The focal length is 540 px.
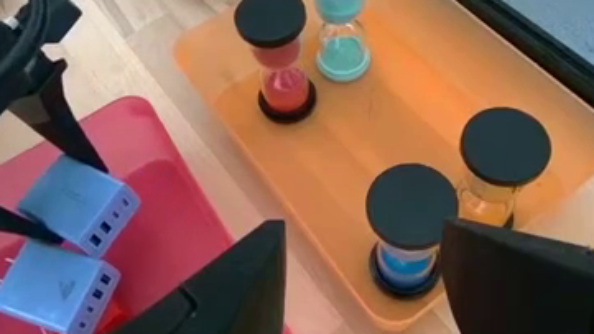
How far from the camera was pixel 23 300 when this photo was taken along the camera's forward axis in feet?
1.049

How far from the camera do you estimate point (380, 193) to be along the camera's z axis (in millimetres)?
275

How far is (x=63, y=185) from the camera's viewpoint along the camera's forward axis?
341mm

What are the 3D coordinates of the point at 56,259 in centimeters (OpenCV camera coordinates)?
(-14.5, 5.5, 33.0)

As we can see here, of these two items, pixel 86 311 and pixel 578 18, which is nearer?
pixel 86 311

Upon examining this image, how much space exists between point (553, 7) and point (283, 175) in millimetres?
1397

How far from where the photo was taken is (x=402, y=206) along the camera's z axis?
10.65 inches

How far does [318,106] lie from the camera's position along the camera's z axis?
426mm

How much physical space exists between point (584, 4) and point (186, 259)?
152.0 centimetres

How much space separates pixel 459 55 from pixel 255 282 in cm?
39.6

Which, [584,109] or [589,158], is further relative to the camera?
[589,158]

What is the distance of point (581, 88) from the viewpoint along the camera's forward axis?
39.0cm

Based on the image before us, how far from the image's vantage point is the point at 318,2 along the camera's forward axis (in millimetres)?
371

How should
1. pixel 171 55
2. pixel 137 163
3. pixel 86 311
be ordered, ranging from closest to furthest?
pixel 86 311, pixel 137 163, pixel 171 55

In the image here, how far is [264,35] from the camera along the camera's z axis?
0.338m

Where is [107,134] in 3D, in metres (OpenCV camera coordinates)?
(-0.132, -0.023, 0.381)

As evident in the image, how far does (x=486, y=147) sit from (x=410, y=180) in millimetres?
45
